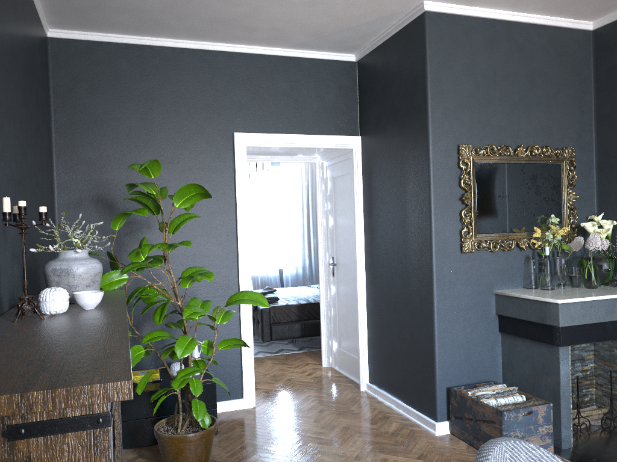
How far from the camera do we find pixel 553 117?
4064 millimetres

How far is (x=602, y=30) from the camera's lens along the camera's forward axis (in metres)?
4.10

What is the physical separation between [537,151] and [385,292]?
158cm

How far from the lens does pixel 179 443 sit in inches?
120

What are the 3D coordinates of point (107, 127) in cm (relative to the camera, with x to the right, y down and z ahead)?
(-153, -86, 408)

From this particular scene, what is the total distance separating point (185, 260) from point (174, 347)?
3.76 feet

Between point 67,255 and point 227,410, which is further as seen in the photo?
point 227,410

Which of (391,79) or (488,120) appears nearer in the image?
(488,120)

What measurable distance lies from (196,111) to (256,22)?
2.80ft

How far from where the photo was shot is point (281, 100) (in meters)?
4.53

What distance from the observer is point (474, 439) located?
347 centimetres

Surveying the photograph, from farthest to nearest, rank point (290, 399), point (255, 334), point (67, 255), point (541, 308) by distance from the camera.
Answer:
point (255, 334) > point (290, 399) > point (541, 308) > point (67, 255)

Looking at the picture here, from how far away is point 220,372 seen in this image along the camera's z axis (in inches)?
172

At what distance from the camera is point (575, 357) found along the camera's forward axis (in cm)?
409

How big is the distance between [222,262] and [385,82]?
1.97 m

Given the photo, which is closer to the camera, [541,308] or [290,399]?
[541,308]

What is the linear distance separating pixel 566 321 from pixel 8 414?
321cm

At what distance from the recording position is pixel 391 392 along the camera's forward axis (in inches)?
172

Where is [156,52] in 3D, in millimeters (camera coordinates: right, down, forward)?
(-1194, -1474, 4193)

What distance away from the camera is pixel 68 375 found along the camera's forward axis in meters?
1.11

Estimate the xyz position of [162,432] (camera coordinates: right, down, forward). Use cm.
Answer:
(-87, 115, 318)

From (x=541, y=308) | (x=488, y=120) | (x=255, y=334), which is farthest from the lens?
(x=255, y=334)

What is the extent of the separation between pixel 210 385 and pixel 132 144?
1933 millimetres
